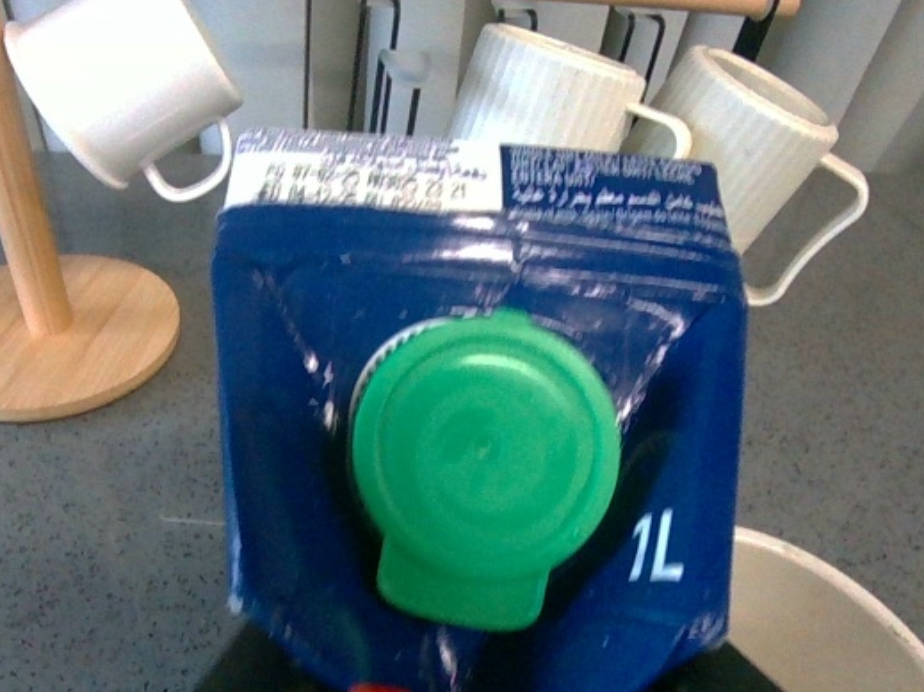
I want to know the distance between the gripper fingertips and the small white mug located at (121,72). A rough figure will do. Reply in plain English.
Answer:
Distance from the claw tips to the small white mug located at (121,72) is estimated at 241 millimetres.
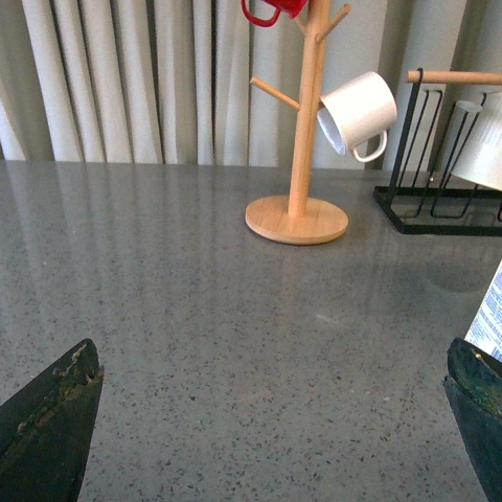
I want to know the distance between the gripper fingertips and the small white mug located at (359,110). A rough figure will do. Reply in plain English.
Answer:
Distance from the claw tips to the small white mug located at (359,110) is estimated at 402 millimetres.
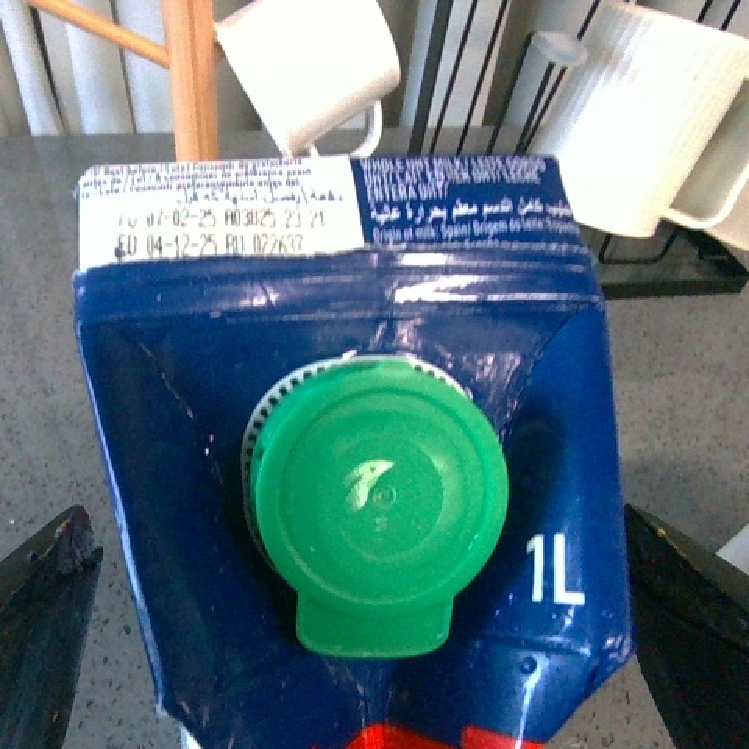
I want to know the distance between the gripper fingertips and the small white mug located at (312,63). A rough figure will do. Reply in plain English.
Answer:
Distance from the claw tips to the small white mug located at (312,63) is estimated at 238 millimetres.
